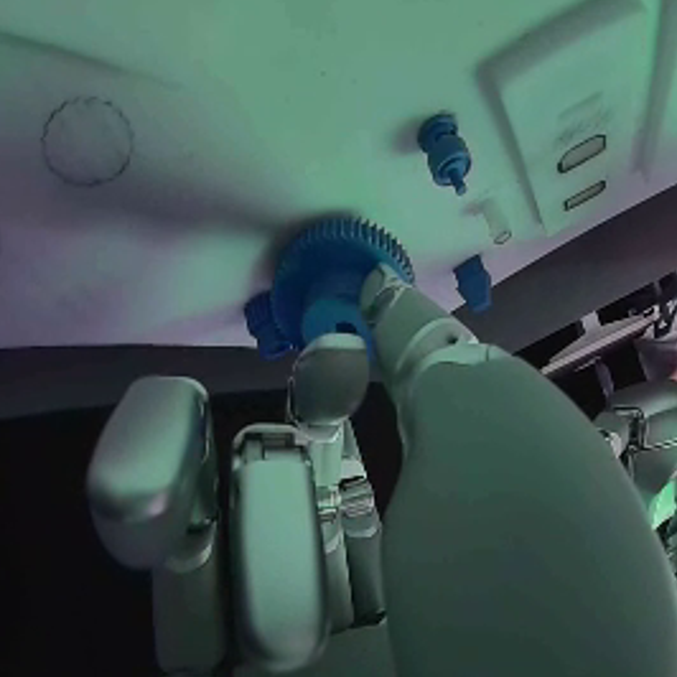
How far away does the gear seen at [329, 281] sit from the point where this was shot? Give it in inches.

5.0 in

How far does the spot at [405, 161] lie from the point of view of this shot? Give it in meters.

0.116 m

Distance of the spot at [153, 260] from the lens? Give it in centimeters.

11.5 cm

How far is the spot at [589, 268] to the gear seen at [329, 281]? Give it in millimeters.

285 mm

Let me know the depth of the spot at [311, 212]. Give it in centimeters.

12.5 cm

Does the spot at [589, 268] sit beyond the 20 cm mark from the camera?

yes

